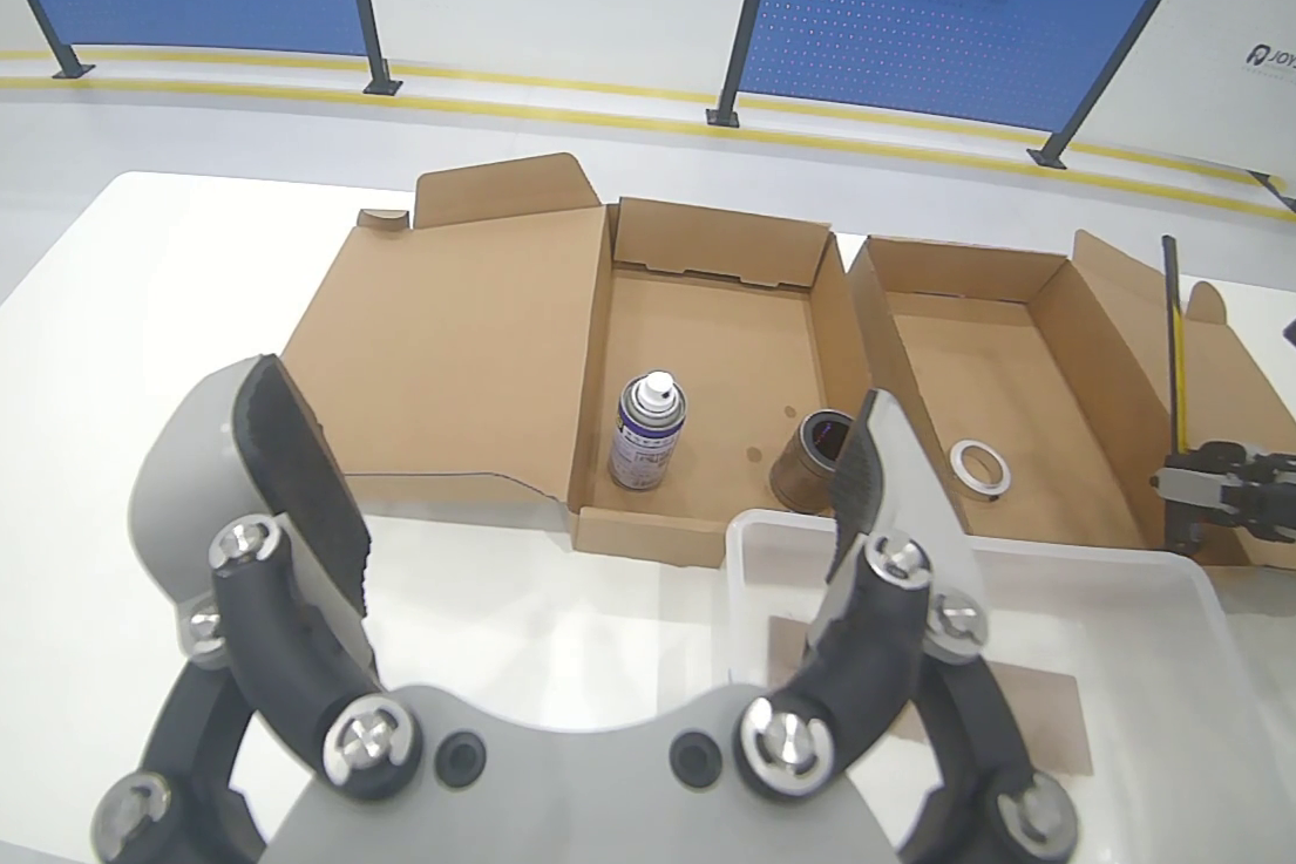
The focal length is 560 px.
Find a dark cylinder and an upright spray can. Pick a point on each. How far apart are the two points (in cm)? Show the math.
Dark cylinder: at (808, 461), depth ≈ 38.0 cm
Upright spray can: at (648, 432), depth ≈ 35.7 cm
Gap across the image ≈ 11.5 cm
Depth gap = 38.0 - 35.7 = 2.3 cm
Distance = sqrt(gap across the image^2 + depth gap^2) = sqrt(11.5^2 + 2.3^2) = 11.7 cm
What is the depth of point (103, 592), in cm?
35.9
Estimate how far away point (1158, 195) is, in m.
2.233
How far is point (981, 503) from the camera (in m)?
0.435
